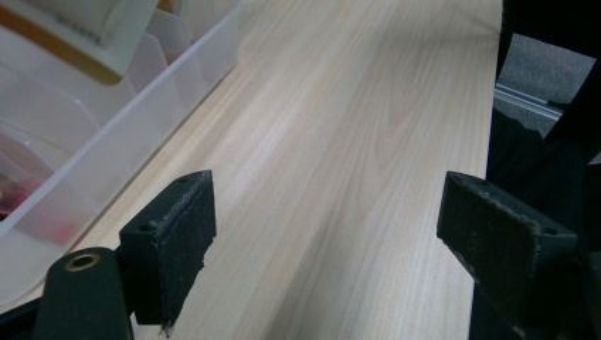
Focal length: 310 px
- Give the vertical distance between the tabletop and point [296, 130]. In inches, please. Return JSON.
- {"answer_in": 0.0}
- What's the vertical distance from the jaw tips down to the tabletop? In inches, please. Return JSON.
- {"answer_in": 2.7}
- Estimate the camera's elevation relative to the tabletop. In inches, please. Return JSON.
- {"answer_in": 6.5}
